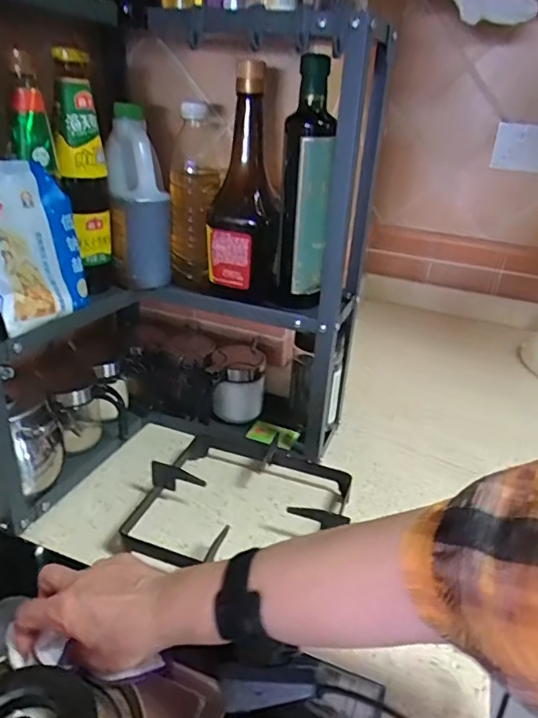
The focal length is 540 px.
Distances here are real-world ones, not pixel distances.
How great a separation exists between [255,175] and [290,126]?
69mm

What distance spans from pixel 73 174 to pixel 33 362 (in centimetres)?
26.2

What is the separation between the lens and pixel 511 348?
1.211 metres

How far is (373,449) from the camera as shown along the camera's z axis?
0.744m

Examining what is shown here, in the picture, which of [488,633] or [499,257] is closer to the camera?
[488,633]

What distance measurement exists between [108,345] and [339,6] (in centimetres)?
51.5

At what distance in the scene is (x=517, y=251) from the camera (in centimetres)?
119.5

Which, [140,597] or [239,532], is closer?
[140,597]

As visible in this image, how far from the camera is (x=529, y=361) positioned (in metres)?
1.042

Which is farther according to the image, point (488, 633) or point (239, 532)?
point (239, 532)

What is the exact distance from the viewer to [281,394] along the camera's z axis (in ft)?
2.752

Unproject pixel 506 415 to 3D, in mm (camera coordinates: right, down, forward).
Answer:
(391, 93, 884)

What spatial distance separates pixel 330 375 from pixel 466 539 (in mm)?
445

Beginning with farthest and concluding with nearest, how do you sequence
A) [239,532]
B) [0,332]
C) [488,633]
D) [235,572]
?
[239,532] → [0,332] → [235,572] → [488,633]

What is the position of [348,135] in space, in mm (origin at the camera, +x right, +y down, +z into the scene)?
(85, -239, 573)

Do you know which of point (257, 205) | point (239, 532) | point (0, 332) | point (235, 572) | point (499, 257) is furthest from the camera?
point (499, 257)

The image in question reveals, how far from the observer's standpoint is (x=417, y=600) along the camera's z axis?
11.80 inches

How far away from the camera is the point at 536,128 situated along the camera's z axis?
1099mm

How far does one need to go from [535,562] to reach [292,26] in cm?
52.0

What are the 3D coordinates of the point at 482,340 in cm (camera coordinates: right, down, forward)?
(49.4, -4.4, 124.2)

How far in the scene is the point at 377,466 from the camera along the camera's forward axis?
0.711 metres

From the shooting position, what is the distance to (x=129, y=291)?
2.390ft

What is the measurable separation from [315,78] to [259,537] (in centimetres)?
52.1
